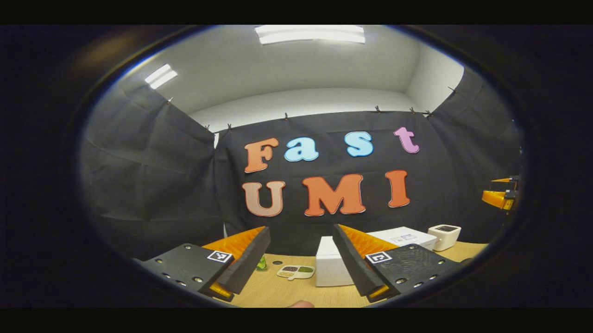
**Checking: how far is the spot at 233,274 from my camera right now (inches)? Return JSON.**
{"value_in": 2.0}

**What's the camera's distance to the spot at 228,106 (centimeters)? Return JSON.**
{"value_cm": 149.6}

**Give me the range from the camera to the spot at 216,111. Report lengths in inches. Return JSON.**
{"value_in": 59.1}

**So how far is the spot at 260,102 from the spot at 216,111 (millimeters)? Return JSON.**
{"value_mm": 586}

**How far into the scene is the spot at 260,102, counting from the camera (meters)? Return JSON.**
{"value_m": 1.464}

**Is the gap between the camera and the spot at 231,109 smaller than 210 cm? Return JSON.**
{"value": true}

